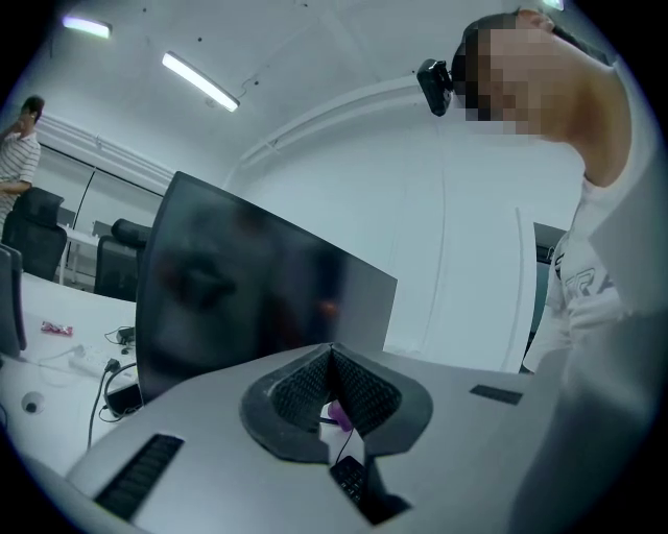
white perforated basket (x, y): not in the image
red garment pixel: can't see any red garment
